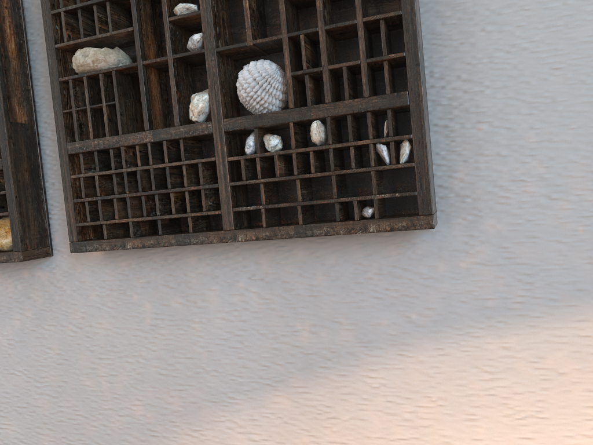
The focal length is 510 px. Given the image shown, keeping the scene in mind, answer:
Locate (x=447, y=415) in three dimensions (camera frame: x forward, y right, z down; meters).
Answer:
(0.59, 0.17, 0.22)

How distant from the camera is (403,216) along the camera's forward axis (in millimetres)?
541

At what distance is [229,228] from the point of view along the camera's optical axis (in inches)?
23.7

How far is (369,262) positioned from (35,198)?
0.48 meters

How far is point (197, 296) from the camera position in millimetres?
685

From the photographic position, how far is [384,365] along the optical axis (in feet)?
1.99

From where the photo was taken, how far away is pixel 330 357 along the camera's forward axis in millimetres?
627

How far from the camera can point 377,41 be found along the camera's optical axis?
58cm

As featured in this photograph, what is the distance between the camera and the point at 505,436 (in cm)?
57

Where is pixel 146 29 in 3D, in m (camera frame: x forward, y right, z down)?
(0.64, -0.19, -0.24)

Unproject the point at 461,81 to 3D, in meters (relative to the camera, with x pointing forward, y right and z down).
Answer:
(0.57, 0.18, -0.15)

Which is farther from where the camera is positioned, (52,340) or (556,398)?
(52,340)

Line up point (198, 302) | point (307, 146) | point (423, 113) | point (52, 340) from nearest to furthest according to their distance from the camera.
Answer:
point (423, 113)
point (307, 146)
point (198, 302)
point (52, 340)

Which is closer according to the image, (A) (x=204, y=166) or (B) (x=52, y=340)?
(A) (x=204, y=166)

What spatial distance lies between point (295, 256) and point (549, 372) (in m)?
0.31

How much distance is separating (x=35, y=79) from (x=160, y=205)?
315mm

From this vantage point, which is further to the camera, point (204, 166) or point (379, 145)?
point (204, 166)

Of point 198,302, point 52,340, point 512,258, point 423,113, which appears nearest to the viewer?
point 423,113

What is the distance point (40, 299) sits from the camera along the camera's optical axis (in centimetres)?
77

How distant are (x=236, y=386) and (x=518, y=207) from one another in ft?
1.34

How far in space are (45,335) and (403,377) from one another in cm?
53

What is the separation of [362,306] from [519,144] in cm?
25

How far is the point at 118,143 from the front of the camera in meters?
0.64
